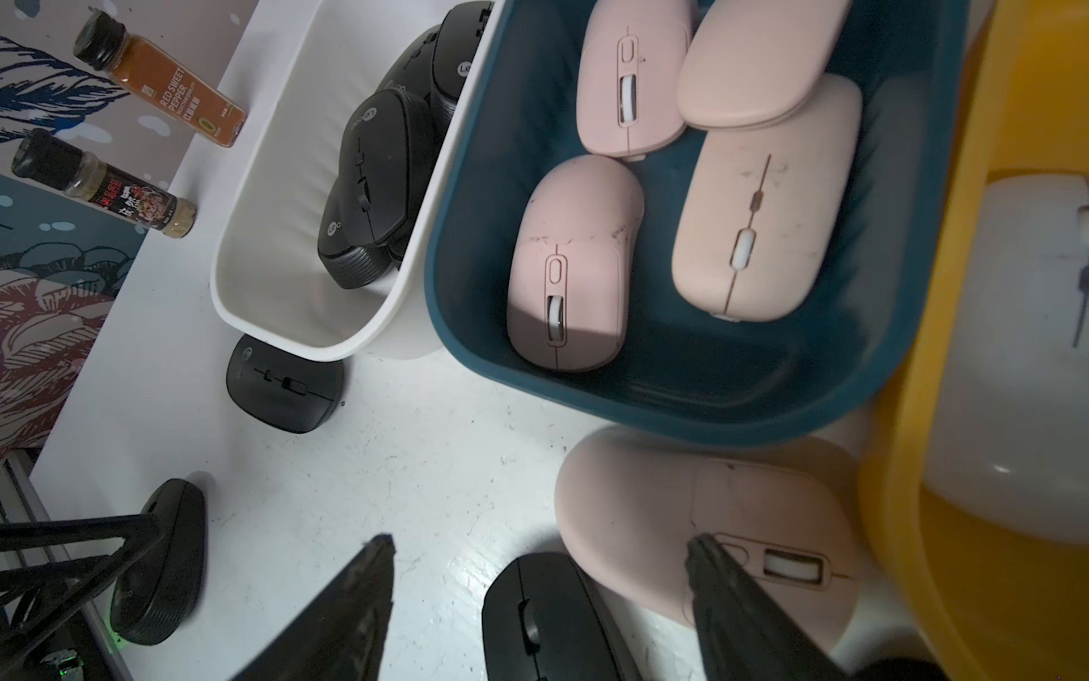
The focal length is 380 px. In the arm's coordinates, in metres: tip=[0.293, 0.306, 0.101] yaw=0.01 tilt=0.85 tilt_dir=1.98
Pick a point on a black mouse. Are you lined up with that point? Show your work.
Black mouse: pixel (553, 637)
Where the gripper would land if it went straight down: (602, 524)
Gap right in the image ≈ -0.023 m
Gap up in the image ≈ -0.041 m
Image right, in the arm's axes = (cos(yaw), sin(yaw)) = (cos(0.01), sin(0.01)) = (1.000, 0.010)
Image up, in the arm's axes = (-sin(yaw), cos(yaw)) = (-0.010, 1.000)
Move = gap right × image right + gap up × image up = -0.023 × (1.000, 0.010) + (-0.041) × (-0.010, 1.000) = (-0.023, -0.041) m
New position = tip + move = (0.293, 0.306) + (-0.023, -0.041) = (0.270, 0.265) m
Distance to move = √((-0.023)² + (-0.041)²) = 0.047 m
Lined up (within 0.02 m)? 0.047 ≥ 0.02, so no
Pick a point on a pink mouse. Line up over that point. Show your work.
Pink mouse: pixel (584, 211)
Where the gripper would land if it went straight down: (602, 524)
Gap right in the image ≈ -0.001 m
Gap up in the image ≈ 0.121 m
Image right, in the arm's axes = (cos(yaw), sin(yaw)) = (cos(0.01), sin(0.01)) = (1.000, 0.010)
Image up, in the arm's axes = (-sin(yaw), cos(yaw)) = (-0.010, 1.000)
Move = gap right × image right + gap up × image up = -0.001 × (1.000, 0.010) + 0.121 × (-0.010, 1.000) = (-0.002, 0.121) m
New position = tip + move = (0.293, 0.306) + (-0.002, 0.121) = (0.291, 0.427) m
Distance to move = √((-0.002)² + 0.121²) = 0.121 m
Lined up before the move (within 0.02 m)? 0.121 ≥ 0.02, so no
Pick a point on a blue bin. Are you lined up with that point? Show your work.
Blue bin: pixel (705, 379)
Where the gripper would land if it went straight down: (602, 524)
Gap right in the image ≈ 0.041 m
Gap up in the image ≈ 0.054 m
Image right, in the arm's axes = (cos(yaw), sin(yaw)) = (cos(0.01), sin(0.01)) = (1.000, 0.010)
Image up, in the arm's axes = (-sin(yaw), cos(yaw)) = (-0.010, 1.000)
Move = gap right × image right + gap up × image up = 0.041 × (1.000, 0.010) + 0.054 × (-0.010, 1.000) = (0.040, 0.054) m
New position = tip + move = (0.293, 0.306) + (0.040, 0.054) = (0.333, 0.360) m
Distance to move = √(0.040² + 0.054²) = 0.067 m
Lined up (within 0.02 m)? 0.067 ≥ 0.02, so no
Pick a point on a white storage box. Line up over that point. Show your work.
White storage box: pixel (277, 296)
Where the gripper would land if it went straight down: (602, 524)
Gap right in the image ≈ -0.214 m
Gap up in the image ≈ 0.117 m
Image right, in the arm's axes = (cos(yaw), sin(yaw)) = (cos(0.01), sin(0.01)) = (1.000, 0.010)
Image up, in the arm's axes = (-sin(yaw), cos(yaw)) = (-0.010, 1.000)
Move = gap right × image right + gap up × image up = -0.214 × (1.000, 0.010) + 0.117 × (-0.010, 1.000) = (-0.215, 0.115) m
New position = tip + move = (0.293, 0.306) + (-0.215, 0.115) = (0.078, 0.421) m
Distance to move = √((-0.215)² + 0.115²) = 0.244 m
Lined up before the move (within 0.02 m)? 0.244 ≥ 0.02, so no
